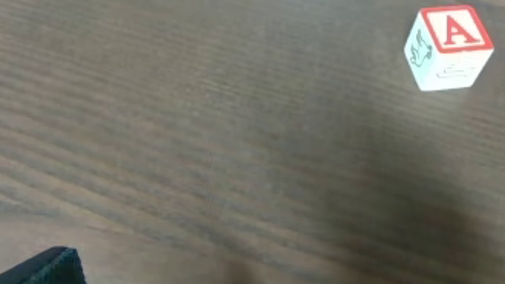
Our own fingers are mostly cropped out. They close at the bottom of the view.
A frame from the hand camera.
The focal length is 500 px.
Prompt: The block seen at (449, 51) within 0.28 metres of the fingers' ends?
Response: yes

